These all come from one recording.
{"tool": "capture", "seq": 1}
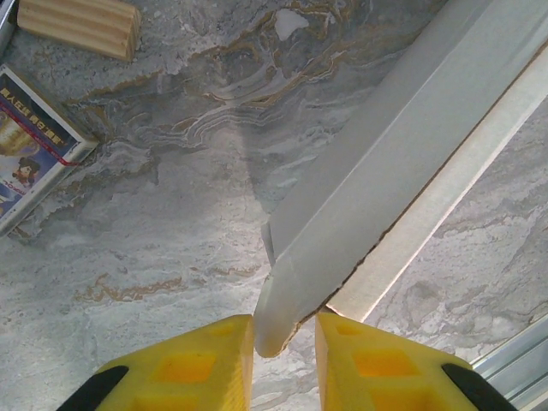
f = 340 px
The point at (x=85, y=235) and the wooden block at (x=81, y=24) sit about 12.8 cm from each other.
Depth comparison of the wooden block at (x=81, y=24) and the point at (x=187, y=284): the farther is the point at (x=187, y=284).
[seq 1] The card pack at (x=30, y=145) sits 19.2 cm from the camera.
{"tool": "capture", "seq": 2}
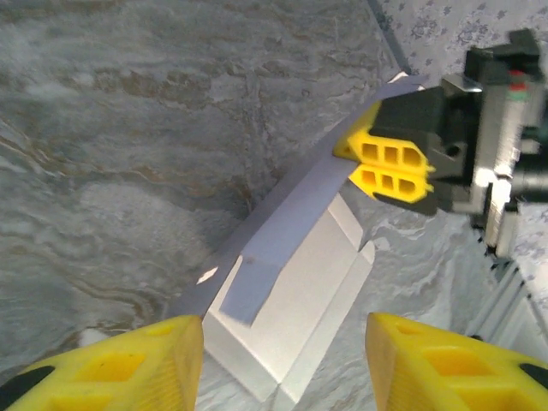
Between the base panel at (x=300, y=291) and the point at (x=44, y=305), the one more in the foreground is the point at (x=44, y=305).
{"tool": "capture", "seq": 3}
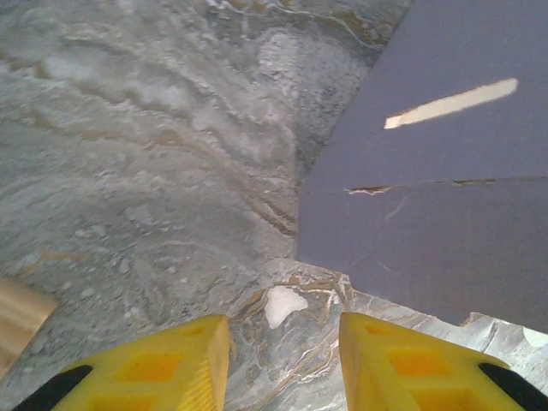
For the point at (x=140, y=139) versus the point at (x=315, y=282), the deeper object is the point at (x=315, y=282).
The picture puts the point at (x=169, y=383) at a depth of 5.9 cm.
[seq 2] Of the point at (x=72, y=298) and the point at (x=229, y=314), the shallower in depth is the point at (x=229, y=314).
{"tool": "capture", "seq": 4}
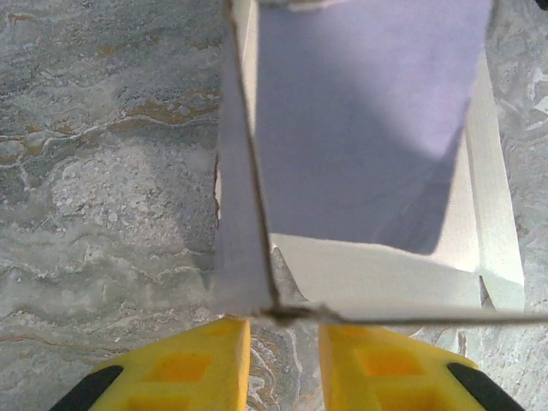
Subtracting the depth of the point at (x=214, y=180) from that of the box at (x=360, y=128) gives 3.4 cm.
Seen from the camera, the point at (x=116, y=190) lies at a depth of 15.2 cm.
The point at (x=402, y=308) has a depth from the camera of 17.7 cm.
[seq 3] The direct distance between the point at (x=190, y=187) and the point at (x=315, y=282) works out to 7.6 cm.
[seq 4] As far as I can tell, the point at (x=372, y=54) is 22.7 cm from the camera.
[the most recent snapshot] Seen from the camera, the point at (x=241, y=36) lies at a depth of 20.0 cm.
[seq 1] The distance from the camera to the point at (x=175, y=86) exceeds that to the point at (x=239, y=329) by 13.5 cm.
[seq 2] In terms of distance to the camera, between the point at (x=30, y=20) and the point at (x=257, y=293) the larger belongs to the point at (x=30, y=20).
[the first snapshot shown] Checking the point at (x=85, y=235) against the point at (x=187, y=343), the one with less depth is the point at (x=187, y=343).
